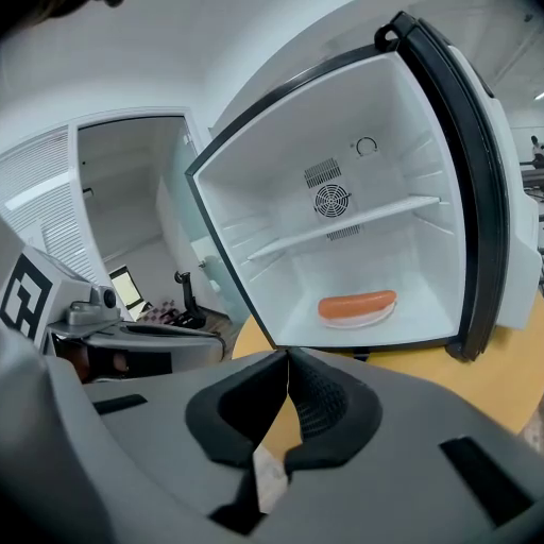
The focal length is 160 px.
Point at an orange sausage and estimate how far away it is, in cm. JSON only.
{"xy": [354, 305], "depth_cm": 33.3}
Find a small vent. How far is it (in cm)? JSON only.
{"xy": [326, 170], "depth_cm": 35.7}
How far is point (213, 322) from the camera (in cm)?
256.6
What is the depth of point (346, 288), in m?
0.472
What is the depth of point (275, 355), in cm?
9.5
